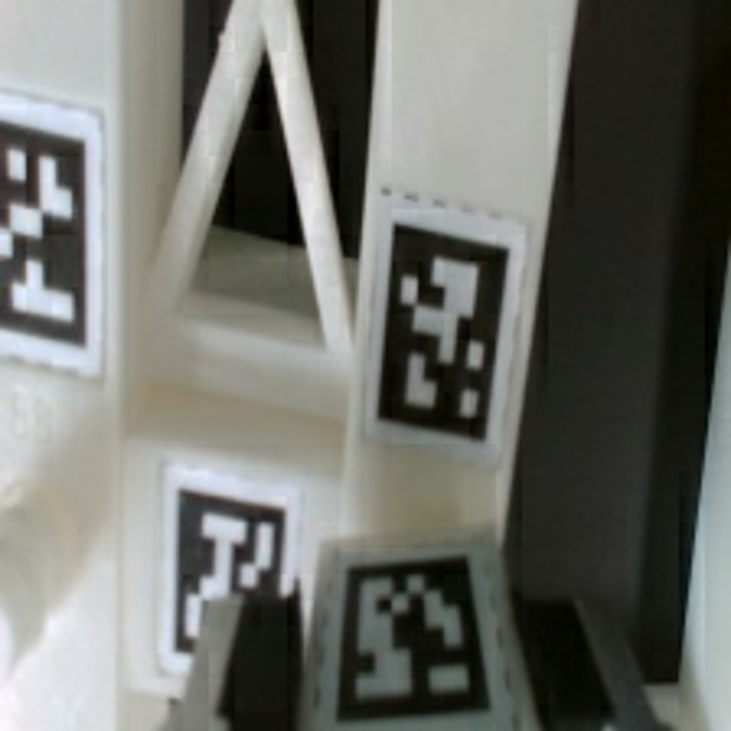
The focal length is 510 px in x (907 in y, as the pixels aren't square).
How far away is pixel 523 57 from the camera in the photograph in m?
0.080

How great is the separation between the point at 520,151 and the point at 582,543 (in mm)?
155

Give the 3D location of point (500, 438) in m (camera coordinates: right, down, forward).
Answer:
(0.023, 0.008, 0.089)

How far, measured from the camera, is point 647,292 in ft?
0.627

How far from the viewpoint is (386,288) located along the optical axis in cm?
8.5

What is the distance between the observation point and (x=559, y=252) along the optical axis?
18.8 centimetres

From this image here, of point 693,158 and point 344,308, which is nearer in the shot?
point 344,308

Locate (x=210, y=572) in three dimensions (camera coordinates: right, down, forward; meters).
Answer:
(-0.029, 0.022, 0.094)

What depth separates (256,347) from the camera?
9.4cm

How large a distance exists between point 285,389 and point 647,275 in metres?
0.152

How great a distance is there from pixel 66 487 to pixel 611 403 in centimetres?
18.2

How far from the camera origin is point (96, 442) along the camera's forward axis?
3.47 inches

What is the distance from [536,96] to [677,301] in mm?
142

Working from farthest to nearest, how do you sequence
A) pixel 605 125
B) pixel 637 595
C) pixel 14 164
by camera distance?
pixel 637 595 > pixel 605 125 > pixel 14 164

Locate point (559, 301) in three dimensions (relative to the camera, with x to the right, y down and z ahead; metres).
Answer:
(0.070, -0.012, 0.192)

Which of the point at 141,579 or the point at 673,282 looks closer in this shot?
the point at 141,579

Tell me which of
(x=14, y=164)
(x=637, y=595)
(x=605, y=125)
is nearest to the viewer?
(x=14, y=164)

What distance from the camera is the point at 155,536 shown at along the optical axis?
93 mm

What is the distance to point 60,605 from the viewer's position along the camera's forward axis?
92 mm

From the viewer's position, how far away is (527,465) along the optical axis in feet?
0.669

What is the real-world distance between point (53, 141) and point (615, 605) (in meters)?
0.217

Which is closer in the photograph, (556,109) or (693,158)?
(556,109)

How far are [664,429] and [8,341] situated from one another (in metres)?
0.210
